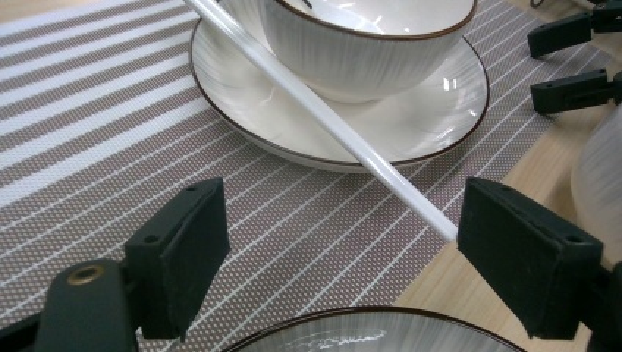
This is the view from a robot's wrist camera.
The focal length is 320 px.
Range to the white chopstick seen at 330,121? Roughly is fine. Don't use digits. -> One hundred fifty-one millimetres
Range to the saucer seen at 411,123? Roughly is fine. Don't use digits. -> One hundred ninety-six millimetres
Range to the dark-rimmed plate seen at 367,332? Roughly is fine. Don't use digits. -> One hundred three millimetres
